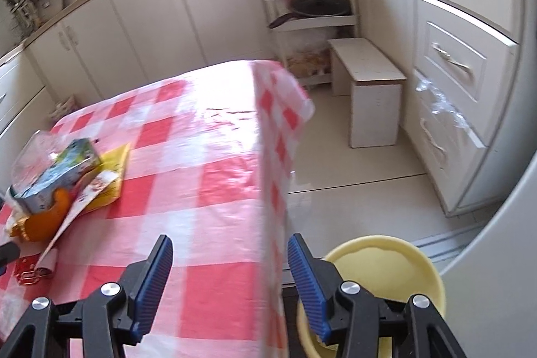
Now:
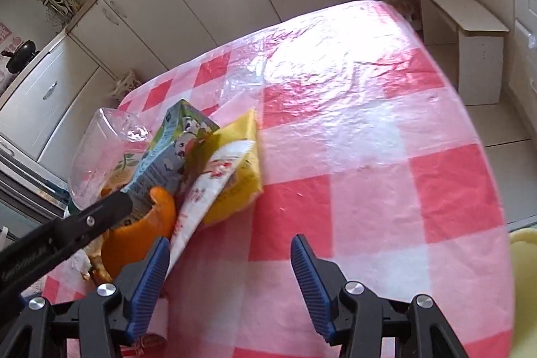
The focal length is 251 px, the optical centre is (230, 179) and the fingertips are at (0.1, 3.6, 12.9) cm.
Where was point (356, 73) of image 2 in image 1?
[201, 115]
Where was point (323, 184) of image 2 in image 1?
[152, 178]
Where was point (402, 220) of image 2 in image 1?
[185, 196]
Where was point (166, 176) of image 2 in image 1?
[67, 185]
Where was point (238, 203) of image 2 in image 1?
[105, 201]
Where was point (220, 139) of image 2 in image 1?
[103, 167]
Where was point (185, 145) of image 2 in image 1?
[83, 168]
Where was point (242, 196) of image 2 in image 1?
[107, 197]
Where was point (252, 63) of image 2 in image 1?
[144, 106]
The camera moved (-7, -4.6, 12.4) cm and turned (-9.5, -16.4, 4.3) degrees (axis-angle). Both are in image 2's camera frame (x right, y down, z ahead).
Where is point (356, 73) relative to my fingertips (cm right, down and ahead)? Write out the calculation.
Match in image 1: (201, 115)
Lens distortion: too large to triangulate
Estimated depth ≈ 18.6 cm
Right of the camera ≈ 11.0 cm
Down from the camera ≈ -9.2 cm
From the fingertips = (right, down, depth) - fingertips = (11.0, -9.2, 18.6) - (0.1, 3.6, 12.9) = (10.9, -12.8, 5.7) cm
Between the fingers? no
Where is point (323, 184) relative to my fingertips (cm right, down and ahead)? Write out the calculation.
Match in image 1: (152, 178)
Lens distortion: too large to triangulate
Estimated depth ≈ 15.6 cm
Right of the camera ≈ 6.1 cm
Down from the camera ≈ 0.3 cm
From the fingertips = (right, down, depth) - fingertips = (6.1, 0.3, 15.6) - (0.1, 3.6, 12.9) = (6.0, -3.3, 2.7) cm
Between the fingers? no
